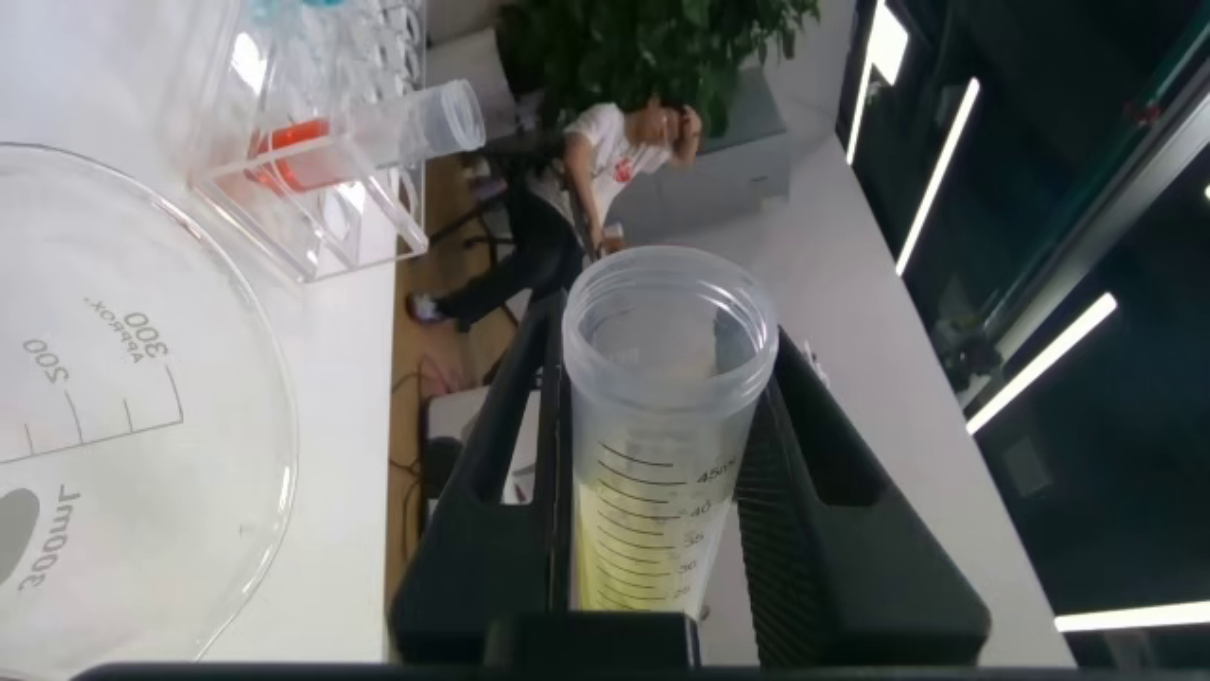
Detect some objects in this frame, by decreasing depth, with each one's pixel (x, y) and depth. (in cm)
- gray cabinet: [730, 176]; 337.2 cm
- green potted plant: [581, 53]; 265.5 cm

